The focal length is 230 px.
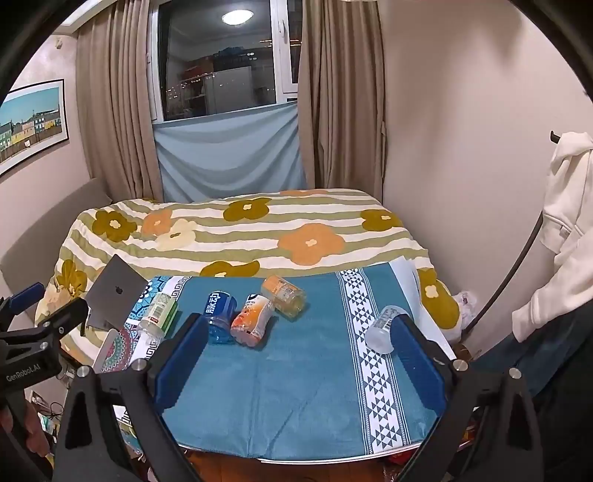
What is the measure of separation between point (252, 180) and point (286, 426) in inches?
62.79

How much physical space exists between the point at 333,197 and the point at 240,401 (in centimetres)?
119.0

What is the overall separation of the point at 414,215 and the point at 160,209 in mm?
1563

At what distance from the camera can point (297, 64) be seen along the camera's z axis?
45.32 inches

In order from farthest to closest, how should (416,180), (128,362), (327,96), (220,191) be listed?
(220,191), (327,96), (416,180), (128,362)

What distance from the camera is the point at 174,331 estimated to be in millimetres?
418

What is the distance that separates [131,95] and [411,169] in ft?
6.00

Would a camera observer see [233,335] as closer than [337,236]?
Yes

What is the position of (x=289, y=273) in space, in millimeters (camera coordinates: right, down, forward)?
(-26, 75, 832)

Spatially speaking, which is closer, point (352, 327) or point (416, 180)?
point (352, 327)

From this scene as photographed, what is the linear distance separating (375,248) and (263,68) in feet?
4.64

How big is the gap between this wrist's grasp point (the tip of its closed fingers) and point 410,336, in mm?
64

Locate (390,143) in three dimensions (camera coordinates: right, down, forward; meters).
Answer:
(0.602, -0.702, 1.254)

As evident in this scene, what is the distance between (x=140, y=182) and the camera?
52.84 inches

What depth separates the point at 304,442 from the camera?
249 millimetres

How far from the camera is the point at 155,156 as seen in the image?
1320 mm

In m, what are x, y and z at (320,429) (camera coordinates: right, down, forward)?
(0.037, 0.266, 0.265)

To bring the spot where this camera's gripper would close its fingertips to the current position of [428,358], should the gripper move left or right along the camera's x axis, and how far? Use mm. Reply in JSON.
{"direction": "right", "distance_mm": 52}

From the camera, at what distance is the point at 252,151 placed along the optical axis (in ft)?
4.88

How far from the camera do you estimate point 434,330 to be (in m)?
0.32

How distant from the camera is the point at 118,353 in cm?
35.2

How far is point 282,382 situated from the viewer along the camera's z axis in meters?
0.34

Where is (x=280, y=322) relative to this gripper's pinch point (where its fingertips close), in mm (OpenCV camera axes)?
(-34, 103, 314)

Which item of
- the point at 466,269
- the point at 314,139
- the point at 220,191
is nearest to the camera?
the point at 466,269

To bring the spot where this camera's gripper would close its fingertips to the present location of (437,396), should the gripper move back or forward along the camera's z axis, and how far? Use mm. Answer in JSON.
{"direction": "back", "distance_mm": 70}

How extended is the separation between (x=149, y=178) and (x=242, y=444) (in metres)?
1.74

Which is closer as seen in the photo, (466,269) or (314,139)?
(466,269)
